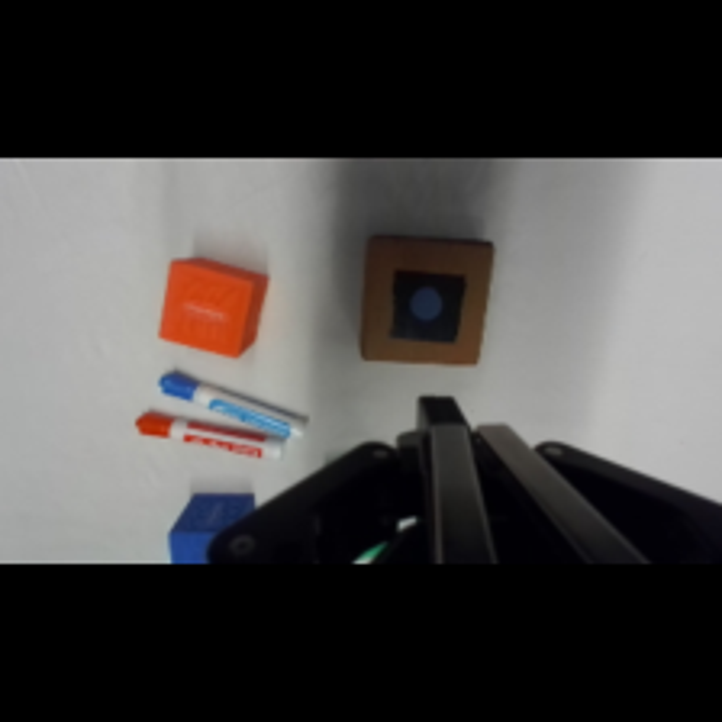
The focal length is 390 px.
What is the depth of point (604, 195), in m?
0.299
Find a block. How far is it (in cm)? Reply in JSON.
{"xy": [423, 298], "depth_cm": 27.9}
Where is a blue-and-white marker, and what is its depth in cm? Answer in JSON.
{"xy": [253, 414], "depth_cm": 32.9}
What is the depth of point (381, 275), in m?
0.275
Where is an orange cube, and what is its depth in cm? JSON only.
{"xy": [211, 307], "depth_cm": 26.6}
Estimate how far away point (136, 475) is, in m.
0.353
